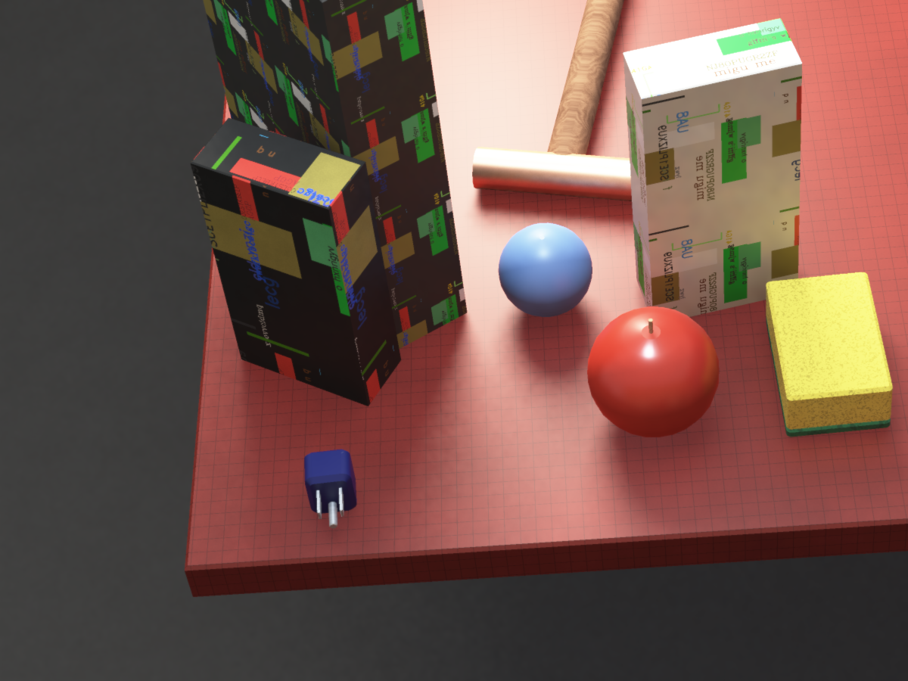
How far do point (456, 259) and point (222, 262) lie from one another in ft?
0.462

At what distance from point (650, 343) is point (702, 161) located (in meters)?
0.107

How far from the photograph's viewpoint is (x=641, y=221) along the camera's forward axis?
4.400 feet

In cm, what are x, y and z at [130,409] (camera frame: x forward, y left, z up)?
(257.4, 36.3, -7.8)

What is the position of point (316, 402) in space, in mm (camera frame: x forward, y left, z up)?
(1372, 82, -37)

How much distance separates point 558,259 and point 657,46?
15.3 centimetres

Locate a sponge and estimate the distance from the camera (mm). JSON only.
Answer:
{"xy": [828, 355], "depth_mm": 1310}

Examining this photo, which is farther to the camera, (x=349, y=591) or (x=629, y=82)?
(x=349, y=591)

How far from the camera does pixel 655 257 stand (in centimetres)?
134.1

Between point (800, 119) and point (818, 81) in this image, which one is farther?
point (818, 81)

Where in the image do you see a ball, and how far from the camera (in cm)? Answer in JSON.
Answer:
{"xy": [545, 269], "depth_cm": 135.7}

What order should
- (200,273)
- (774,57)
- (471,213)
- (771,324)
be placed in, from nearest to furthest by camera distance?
1. (774,57)
2. (771,324)
3. (471,213)
4. (200,273)

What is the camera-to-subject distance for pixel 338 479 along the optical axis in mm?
1292

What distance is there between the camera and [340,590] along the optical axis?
7.814 feet

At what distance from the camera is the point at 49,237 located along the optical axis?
9.076 feet

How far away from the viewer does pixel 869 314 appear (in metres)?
1.327

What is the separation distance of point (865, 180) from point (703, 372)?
231mm

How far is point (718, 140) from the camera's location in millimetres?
1281

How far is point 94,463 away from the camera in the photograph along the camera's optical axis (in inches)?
99.50
